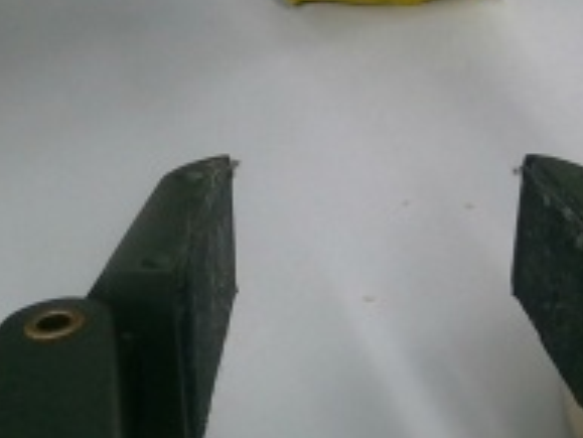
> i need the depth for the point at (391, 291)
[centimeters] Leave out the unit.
20.3
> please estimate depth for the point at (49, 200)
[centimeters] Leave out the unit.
25.9
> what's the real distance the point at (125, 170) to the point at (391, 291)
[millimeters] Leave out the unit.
118
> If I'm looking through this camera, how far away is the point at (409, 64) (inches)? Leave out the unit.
10.2
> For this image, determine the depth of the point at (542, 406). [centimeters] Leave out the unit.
17.3
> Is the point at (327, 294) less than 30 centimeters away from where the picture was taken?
yes
